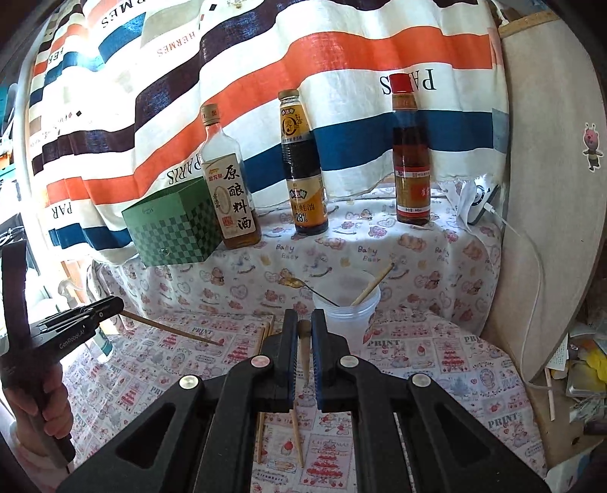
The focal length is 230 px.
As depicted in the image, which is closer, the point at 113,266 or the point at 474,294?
the point at 474,294

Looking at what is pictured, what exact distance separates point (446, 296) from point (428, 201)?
0.170 m

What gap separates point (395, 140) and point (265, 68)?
24.5 cm

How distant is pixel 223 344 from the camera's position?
0.395 metres

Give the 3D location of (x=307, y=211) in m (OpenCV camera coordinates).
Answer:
(0.007, -0.073, 0.375)

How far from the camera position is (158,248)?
0.386 m

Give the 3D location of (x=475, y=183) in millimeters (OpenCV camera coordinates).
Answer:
(294, -123, 305)

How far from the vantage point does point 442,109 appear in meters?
0.244

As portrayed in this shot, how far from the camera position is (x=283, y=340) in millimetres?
94

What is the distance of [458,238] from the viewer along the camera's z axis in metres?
0.315

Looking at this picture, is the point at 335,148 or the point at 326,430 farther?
the point at 335,148

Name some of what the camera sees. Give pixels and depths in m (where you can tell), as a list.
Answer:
- chopstick (304, 343)
- spoon (301, 283): 0.401 m
- clear plastic cup (349, 319)
- pale board (550, 190)

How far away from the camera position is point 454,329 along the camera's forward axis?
1.089 feet

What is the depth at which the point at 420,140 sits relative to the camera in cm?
29.9

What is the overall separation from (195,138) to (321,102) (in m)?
0.274

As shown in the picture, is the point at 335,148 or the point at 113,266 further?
the point at 113,266

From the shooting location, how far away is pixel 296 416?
25.3 centimetres

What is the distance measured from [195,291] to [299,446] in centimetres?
35.7
